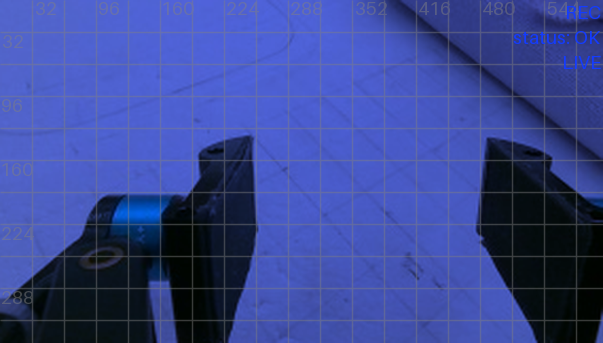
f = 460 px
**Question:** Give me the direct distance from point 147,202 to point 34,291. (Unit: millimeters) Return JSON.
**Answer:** {"value_mm": 21}

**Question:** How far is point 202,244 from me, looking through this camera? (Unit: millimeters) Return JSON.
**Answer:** {"value_mm": 72}

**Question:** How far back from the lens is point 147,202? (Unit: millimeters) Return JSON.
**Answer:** {"value_mm": 81}

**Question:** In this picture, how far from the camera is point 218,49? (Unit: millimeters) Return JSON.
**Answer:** {"value_mm": 211}

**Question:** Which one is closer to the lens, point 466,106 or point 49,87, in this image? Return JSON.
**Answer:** {"value": "point 49,87"}

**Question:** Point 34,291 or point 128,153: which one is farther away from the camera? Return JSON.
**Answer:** {"value": "point 128,153"}

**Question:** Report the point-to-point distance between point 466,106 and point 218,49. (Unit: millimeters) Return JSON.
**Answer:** {"value_mm": 119}

